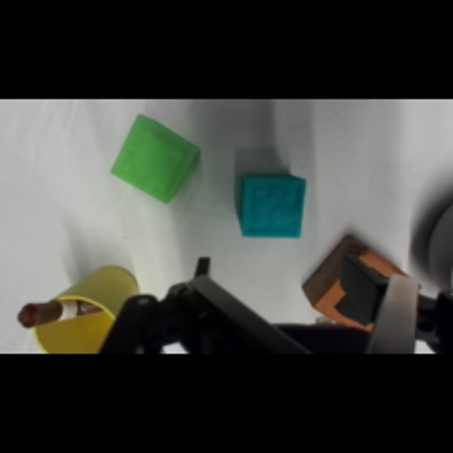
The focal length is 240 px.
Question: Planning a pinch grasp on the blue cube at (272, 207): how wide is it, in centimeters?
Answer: 6 cm

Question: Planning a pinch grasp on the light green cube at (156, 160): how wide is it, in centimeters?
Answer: 6 cm

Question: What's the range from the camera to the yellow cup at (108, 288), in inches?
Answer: 10 in

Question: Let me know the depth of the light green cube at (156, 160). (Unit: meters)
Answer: 0.21 m

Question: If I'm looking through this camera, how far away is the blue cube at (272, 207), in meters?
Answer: 0.23 m

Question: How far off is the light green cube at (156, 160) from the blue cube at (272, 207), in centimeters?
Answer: 11 cm

